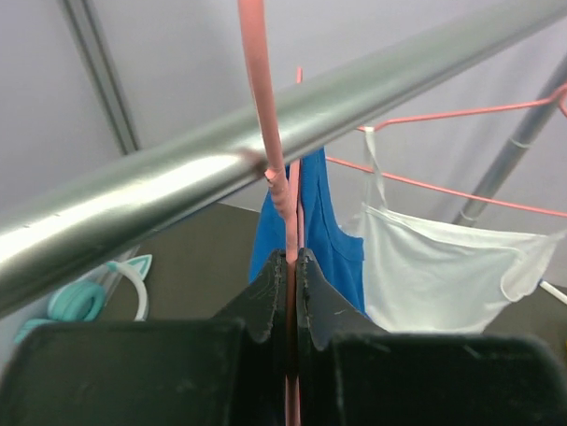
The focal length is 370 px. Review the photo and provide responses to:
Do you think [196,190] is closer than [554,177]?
Yes

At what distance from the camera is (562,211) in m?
0.564

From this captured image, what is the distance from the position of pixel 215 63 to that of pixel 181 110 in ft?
0.396

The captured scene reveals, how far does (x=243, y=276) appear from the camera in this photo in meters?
0.678

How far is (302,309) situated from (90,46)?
0.580 metres

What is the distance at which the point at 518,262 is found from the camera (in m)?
0.426

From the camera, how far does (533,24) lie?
0.155 meters

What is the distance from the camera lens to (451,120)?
489 mm

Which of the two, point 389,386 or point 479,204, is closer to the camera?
point 389,386

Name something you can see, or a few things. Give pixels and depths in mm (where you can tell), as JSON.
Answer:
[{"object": "hanger", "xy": [267, 126]}, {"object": "silver rail", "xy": [295, 117], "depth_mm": 98}]

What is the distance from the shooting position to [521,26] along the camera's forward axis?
150 mm

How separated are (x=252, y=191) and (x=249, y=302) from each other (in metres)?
0.642

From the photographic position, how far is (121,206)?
0.263 ft

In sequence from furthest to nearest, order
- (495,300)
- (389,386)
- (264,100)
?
(495,300), (264,100), (389,386)

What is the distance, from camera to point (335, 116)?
0.104 meters

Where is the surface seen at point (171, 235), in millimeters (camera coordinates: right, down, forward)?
(-221, 45, 724)

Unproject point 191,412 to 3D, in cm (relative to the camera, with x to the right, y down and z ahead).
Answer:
(-0.7, 1.6, 2.9)

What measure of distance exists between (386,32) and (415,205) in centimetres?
30.9
